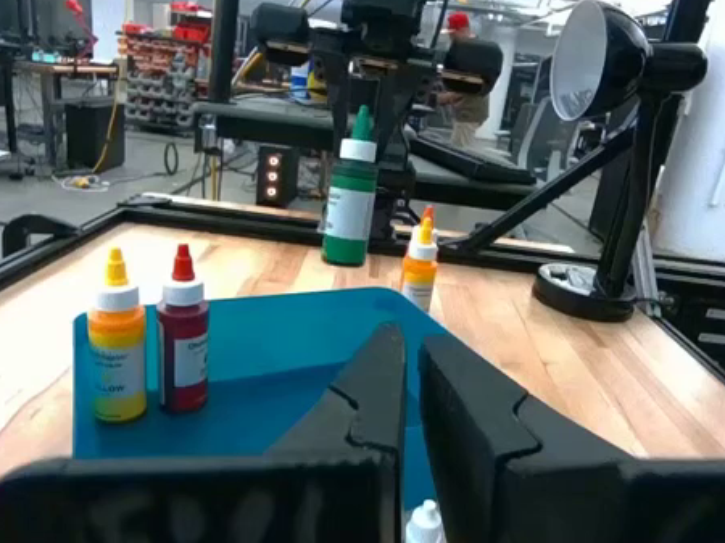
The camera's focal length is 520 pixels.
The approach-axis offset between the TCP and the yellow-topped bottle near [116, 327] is 21cm.
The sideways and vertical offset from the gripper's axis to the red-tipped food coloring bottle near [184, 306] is 15cm to the left and 11cm down.
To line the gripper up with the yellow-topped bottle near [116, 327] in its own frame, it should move 18cm to the left and 10cm down.
